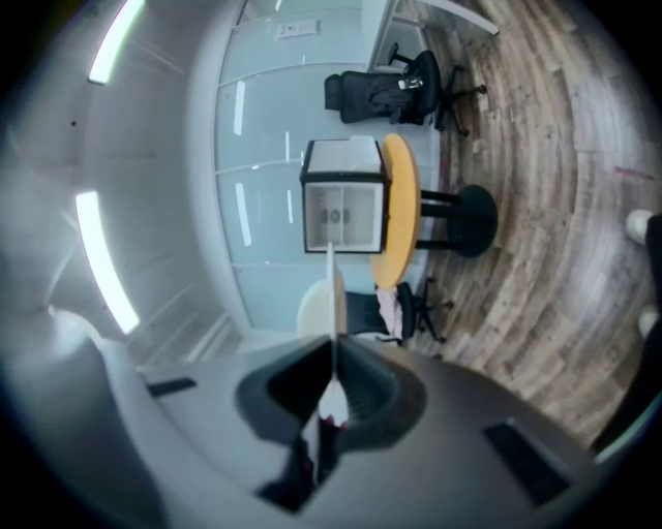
How much distance separates the camera from pixel (422,330)?
A: 5 feet B: 19 feet C: 10 feet

A

Give the range difference of pixel (259,284) relative to pixel (260,139).
A: 1 foot B: 2 feet

B

Distance of pixel (379,298) from the lens?
A: 21 feet B: 13 feet C: 8 feet D: 5 feet

D

Report the depth value at pixel (261,316).
A: 11 feet B: 7 feet

B

Quick sanity check: pixel (397,260) more than 3.1 feet out from the camera?
A: Yes B: No

B

Looking at this photo, what's the depth of pixel (287,321)?
A: 5 feet B: 3 feet C: 7 feet D: 10 feet

C

Measure the straight-line distance from pixel (260,139) to pixel (422,330).
A: 9 feet B: 13 feet C: 5 feet

A

